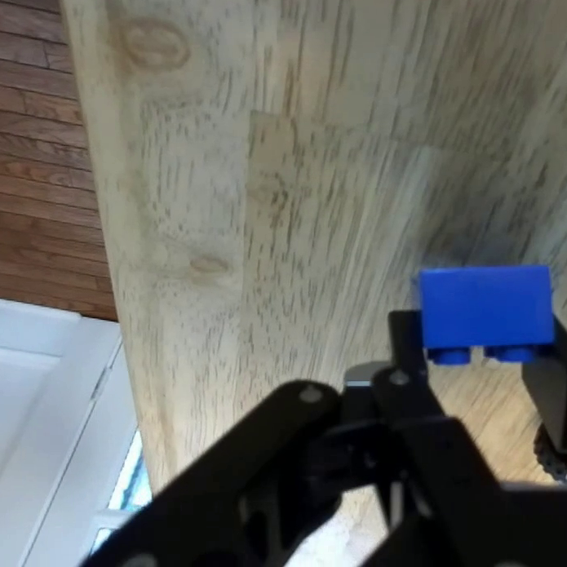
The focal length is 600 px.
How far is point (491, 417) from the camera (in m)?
0.234
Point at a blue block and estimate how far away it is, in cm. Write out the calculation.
Position in the image: (484, 303)
Opposite edges: (422, 317), (552, 312)
Apparent size = sqrt((552 - 422)^2 + (317 - 312)^2) = 130 px
True size ≈ 3.2 cm
Depth = focal length * true size / apparent size = 600 * 3.2 / 130 = 14.8 cm
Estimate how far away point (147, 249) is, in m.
0.180
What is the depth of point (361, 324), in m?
0.199
